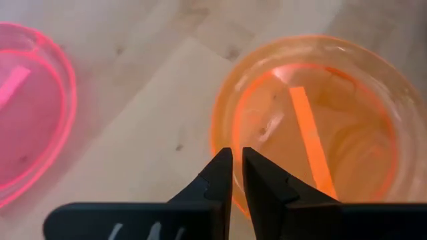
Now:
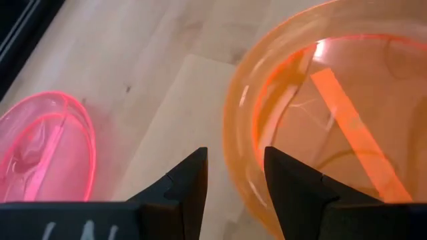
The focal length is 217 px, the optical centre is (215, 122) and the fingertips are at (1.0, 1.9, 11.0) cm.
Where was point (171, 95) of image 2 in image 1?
[165, 71]
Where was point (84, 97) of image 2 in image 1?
[63, 44]
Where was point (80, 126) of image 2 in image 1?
[54, 72]
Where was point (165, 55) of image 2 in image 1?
[166, 30]
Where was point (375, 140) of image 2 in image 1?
[323, 150]
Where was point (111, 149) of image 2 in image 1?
[89, 106]
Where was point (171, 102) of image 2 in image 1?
[163, 77]
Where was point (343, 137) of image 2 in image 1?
[302, 142]
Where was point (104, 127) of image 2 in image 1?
[83, 81]
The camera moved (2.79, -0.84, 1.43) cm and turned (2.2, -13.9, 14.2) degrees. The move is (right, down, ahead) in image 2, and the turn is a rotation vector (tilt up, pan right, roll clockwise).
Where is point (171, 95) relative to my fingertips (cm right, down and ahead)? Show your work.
In image 1: (165, 71)
Lens distortion: small
Without the rotation = (165, 71) rotated by (-2.2, 13.9, -14.2) degrees = (209, 88)
Shift in x = 209 - 171 = 38 px
Pixels from centre = 209 - 215 = -6 px
Depth = (focal length * move right - pixels from centre * move ahead) / shift = (217 * 2.79 - (-6) * 1.43) / 38 = (605.43 - (-8.58)) / 38 = 614.01 / 38 = 16.2 cm
Right of the camera = (x - centre x) * depth / focal length = (171 - 215) * 16.2 / 217 = -3.3 cm
Down from the camera = (y - centre y) * depth / focal length = (95 - 122) * 16.2 / 217 = -2.0 cm
From the fingertips = (right, down, depth) - fingertips = (-3.3, -2.0, 16.2) - (1.0, 1.9, 11.0) = (-4.3, -3.9, 5.2) cm
If I closed now, would that point be between the fingertips? no
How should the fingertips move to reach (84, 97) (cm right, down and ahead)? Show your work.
In image 1: (63, 44)
Lens distortion: small
Without the rotation = (63, 44) rotated by (-2.2, 13.9, -14.2) degrees = (121, 91)
Shift in x = 121 - 84 = 37 px
Pixels from centre = 121 - 215 = -94 px
Depth = (focal length * move right - pixels from centre * move ahead) / shift = (217 * 2.79 - (-94) * 1.43) / 37 = (605.43 - (-134.42)) / 37 = 739.85 / 37 = 20.0 cm
Right of the camera = (x - centre x) * depth / focal length = (84 - 215) * 20.0 / 217 = -12.1 cm
Down from the camera = (y - centre y) * depth / focal length = (97 - 122) * 20.0 / 217 = -2.3 cm
From the fingertips = (right, down, depth) - fingertips = (-12.1, -2.3, 20.0) - (1.0, 1.9, 11.0) = (-13.1, -4.2, 9.0) cm
If I closed now, would that point be between the fingertips? no
